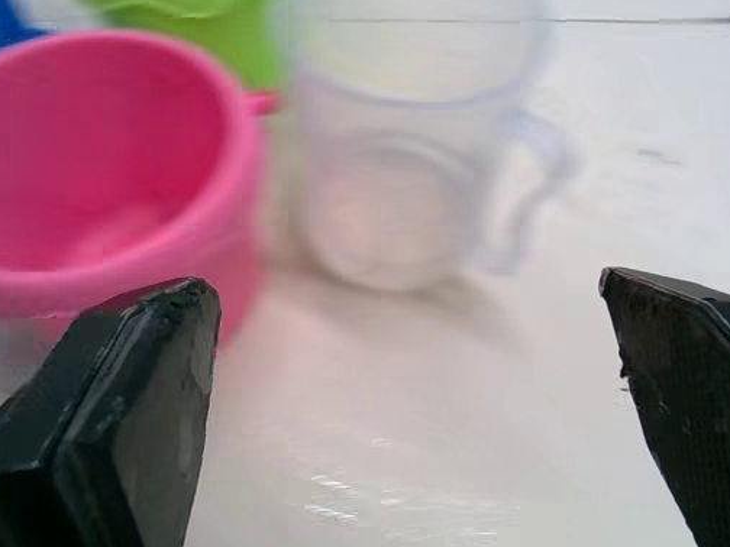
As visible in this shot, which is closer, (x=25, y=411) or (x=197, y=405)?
(x=25, y=411)

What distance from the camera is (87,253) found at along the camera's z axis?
238mm

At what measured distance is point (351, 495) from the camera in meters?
0.21

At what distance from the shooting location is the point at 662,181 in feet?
0.94

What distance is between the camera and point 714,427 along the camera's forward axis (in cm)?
6.8

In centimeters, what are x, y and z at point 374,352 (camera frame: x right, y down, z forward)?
(0.4, 3.3, 23.8)

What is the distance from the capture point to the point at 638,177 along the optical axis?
0.29 m

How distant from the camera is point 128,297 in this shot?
0.08m

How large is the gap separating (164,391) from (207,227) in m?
0.10

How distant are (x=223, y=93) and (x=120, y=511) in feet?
0.51

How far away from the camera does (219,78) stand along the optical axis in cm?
19.0

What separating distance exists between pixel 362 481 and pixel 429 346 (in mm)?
61

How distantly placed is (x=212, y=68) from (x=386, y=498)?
164 mm

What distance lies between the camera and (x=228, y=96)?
0.19 metres

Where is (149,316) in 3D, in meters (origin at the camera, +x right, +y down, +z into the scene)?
(-0.027, 0.005, 0.072)

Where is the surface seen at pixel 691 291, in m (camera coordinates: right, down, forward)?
(0.045, 0.002, 0.076)

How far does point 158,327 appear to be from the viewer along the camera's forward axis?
0.232ft

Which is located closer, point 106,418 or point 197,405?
point 106,418

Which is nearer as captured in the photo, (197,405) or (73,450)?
(73,450)

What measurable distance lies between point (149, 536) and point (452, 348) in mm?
183
